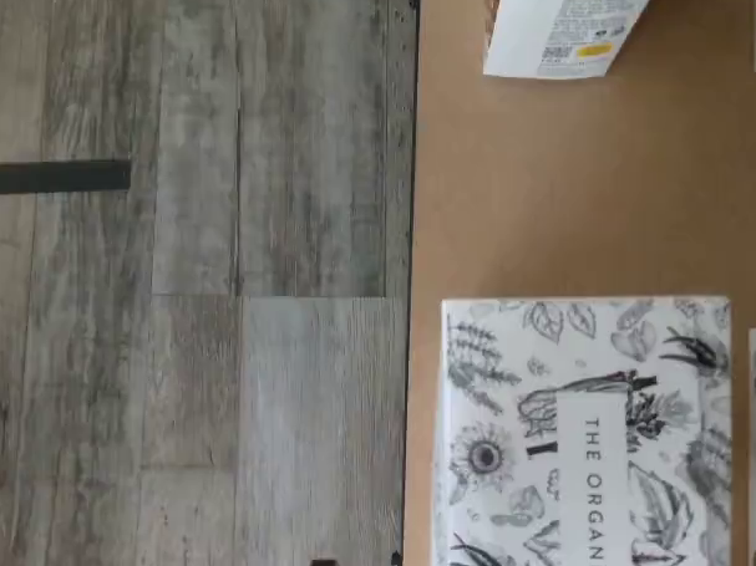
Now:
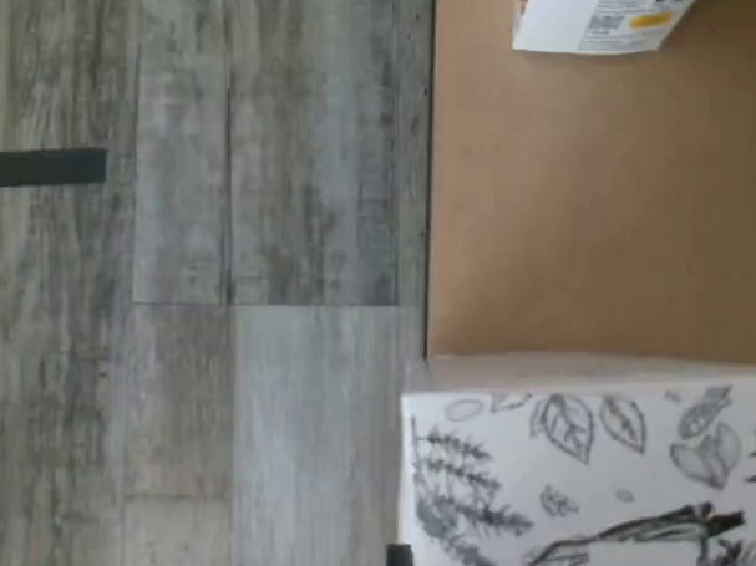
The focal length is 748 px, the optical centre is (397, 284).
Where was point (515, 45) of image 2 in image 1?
[485, 71]
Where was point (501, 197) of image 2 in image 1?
[473, 197]
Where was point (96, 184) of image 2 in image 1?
[121, 191]
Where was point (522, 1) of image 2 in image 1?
[489, 35]
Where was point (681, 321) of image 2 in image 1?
hidden
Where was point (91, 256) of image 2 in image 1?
[115, 254]
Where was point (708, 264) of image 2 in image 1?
[646, 254]
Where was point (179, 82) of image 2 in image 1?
[196, 103]
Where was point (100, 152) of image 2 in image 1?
[125, 163]
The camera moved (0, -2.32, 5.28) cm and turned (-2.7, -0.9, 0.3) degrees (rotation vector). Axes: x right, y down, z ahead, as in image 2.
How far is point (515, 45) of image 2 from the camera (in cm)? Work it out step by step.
In image 1: (485, 71)
Lens distortion: small
Without the rotation = (485, 71) rotated by (2.7, 0.9, -0.3) degrees = (497, 31)
Disparity in x = 497 − 515 = -18 px
Pixels from centre = 497 − 397 = 100 px
Depth = (focal length × move right − pixels from centre × move ahead) ÷ disparity = (748 × 0 − 100 × 5.28) ÷ (-18) = (0 − 528) ÷ (-18) = -528 ÷ (-18) = 29.3 cm
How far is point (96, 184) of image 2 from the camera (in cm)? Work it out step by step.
In image 1: (121, 191)
Lens distortion: small
Without the rotation = (121, 191) rotated by (2.7, 0.9, -0.3) degrees = (132, 157)
Disparity in x = 132 − 96 = 36 px
Pixels from centre = 132 − 397 = -265 px
Depth = (focal length × move right − pixels from centre × move ahead) ÷ disparity = (748 × 0 − (-265) × 5.28) ÷ 36 = (0 − (-1399.2)) ÷ 36 = 1399.2 ÷ 36 = 38.9 cm
